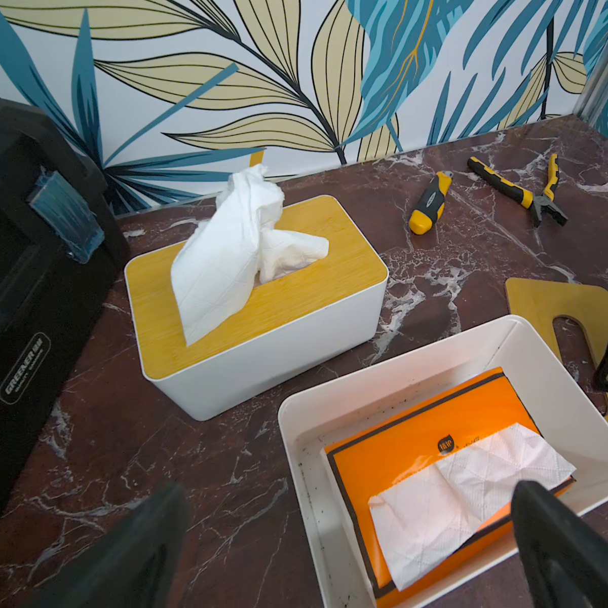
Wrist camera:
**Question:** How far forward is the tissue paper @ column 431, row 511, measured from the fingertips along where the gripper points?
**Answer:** Looks like 7.3 centimetres.

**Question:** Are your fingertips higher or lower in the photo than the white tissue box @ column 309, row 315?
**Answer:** In the photo, the fingertips appear lower than the white tissue box @ column 309, row 315.

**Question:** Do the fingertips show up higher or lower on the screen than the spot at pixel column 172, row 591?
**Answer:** In the camera image, the fingertips appear higher than the spot at pixel column 172, row 591.

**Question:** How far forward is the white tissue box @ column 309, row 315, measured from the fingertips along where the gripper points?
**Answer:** Looks like 18.5 centimetres.

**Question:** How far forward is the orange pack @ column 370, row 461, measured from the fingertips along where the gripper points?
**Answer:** Looks like 9.9 centimetres.

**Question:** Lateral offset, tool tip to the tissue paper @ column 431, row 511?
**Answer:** Just about 5.3 centimetres to the right.

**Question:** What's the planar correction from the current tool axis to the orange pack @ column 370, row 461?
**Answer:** It's 1.6 centimetres to the right and 10.7 centimetres down in the gripper's frame.

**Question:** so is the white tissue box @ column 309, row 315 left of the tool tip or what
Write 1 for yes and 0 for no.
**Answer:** 1

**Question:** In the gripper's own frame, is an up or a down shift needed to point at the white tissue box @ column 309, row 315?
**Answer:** Move the gripper down.

